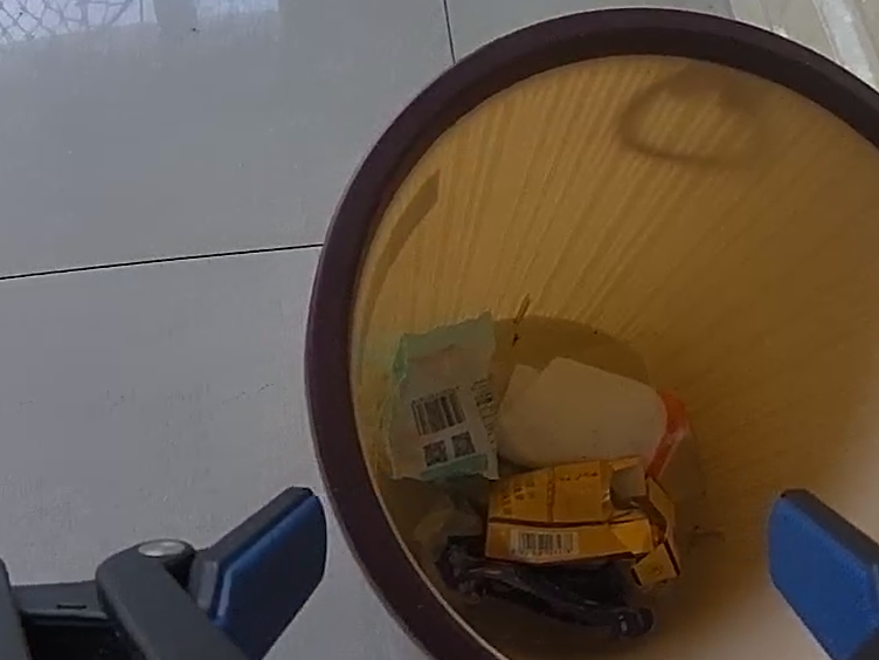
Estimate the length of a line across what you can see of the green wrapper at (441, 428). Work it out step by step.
Actual size ~ 7.8 cm
Edge pixels: (441, 327), (441, 485)
Size in the image = 485 - 327 = 158 px
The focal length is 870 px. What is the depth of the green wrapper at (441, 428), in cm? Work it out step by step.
Depth = focal length * actual size / size in the image = 870 * 7.8 / 158 = 42.9 cm
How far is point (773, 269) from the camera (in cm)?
39.1
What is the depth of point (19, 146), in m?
0.484
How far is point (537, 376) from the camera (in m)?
0.493
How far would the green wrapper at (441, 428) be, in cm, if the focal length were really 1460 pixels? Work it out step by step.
Depth = focal length * actual size / size in the image = 1460 * 7.8 / 158 = 72.1 cm
